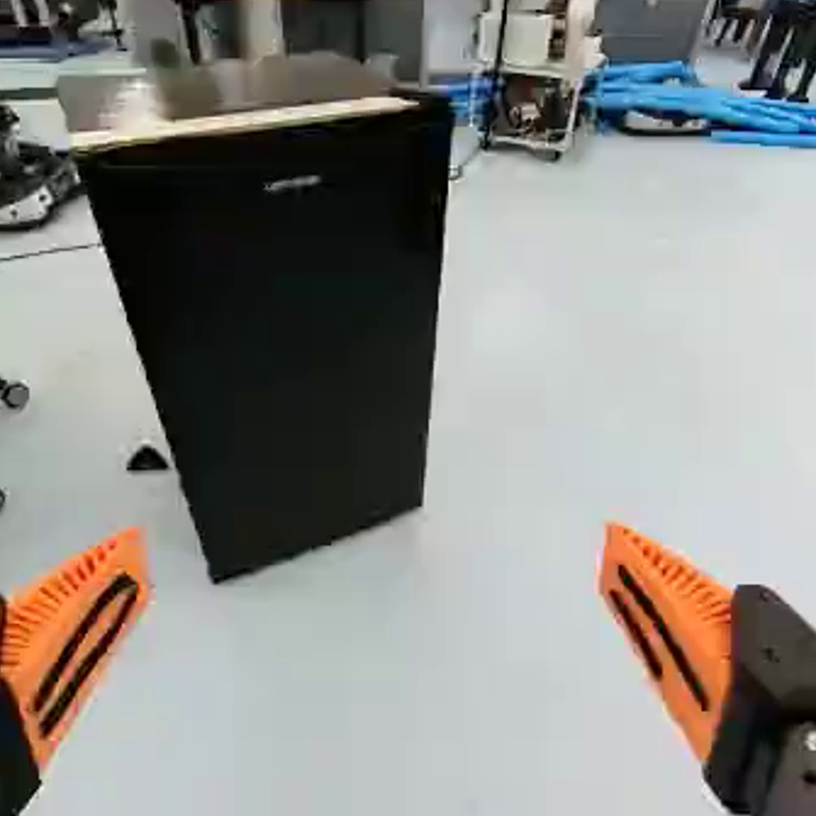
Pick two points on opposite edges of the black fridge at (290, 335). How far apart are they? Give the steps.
Real size ≈ 43.7 cm
Endpoints: (144, 370), (436, 302)
Size in pixels = √((436 − 144)² + (370 − 302)²) = 300 px
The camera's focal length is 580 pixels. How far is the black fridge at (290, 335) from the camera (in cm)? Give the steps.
Depth = focal length × real size ÷ size in pixels = 580 × 43.7 ÷ 300 = 84.5 cm
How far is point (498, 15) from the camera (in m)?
2.64
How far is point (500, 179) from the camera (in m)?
2.72
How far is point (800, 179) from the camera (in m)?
2.74
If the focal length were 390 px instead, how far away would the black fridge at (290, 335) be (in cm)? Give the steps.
Depth = focal length × real size ÷ size in pixels = 390 × 43.7 ÷ 300 = 56.8 cm
